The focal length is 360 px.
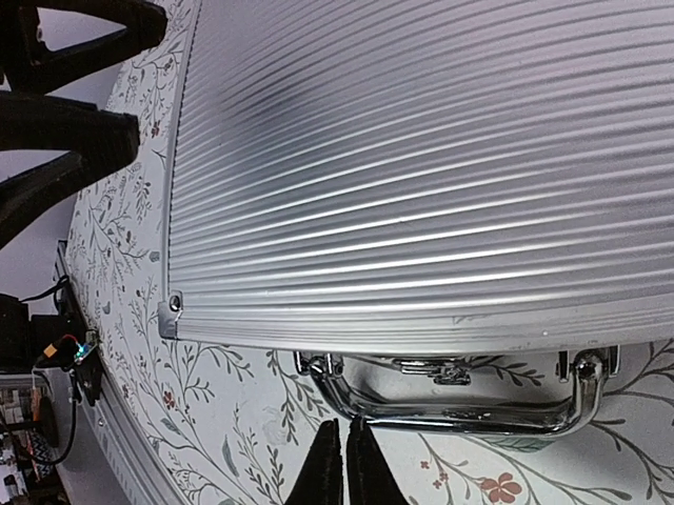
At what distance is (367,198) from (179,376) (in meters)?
0.215

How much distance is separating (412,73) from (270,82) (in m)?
0.052

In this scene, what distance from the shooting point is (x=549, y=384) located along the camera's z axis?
0.107 metres

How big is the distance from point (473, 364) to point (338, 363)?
0.170 feet

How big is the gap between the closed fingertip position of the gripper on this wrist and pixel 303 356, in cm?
4.7

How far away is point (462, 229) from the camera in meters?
0.071

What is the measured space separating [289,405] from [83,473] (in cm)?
51.7

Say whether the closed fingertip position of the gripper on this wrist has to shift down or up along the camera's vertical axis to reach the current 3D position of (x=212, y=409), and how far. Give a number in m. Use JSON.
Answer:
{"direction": "down", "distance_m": 0.050}

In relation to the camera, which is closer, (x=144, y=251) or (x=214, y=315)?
(x=214, y=315)

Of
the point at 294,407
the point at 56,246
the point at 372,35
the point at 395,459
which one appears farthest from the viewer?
the point at 56,246

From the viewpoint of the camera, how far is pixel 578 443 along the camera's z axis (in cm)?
9.6

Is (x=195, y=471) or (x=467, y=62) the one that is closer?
(x=467, y=62)

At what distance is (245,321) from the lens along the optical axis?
10.3cm

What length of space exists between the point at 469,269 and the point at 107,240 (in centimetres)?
38.4

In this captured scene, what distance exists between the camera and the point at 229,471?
0.194 meters

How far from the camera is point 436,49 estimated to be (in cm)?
7.7

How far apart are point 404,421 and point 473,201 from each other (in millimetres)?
97

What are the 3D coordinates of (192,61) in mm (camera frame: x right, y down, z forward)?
(-70, -90, 146)

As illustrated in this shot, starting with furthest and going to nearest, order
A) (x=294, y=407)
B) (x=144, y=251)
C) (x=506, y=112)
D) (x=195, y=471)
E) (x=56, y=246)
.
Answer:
(x=56, y=246)
(x=144, y=251)
(x=195, y=471)
(x=294, y=407)
(x=506, y=112)

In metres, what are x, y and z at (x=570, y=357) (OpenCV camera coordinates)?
(0.068, 0.031, 0.087)

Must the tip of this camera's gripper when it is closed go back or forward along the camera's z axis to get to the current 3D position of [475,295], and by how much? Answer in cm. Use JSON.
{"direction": "back", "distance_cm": 2.5}

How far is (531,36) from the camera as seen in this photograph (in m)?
0.063

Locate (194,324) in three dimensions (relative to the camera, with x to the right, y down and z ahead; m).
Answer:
(-0.051, 0.026, 0.119)

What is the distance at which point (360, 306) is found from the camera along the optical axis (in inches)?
3.28

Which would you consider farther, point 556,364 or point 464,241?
point 556,364

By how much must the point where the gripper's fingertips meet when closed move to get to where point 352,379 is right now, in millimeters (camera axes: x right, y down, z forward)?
(5, 5, 60)

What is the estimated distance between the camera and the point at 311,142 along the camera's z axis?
0.096 m
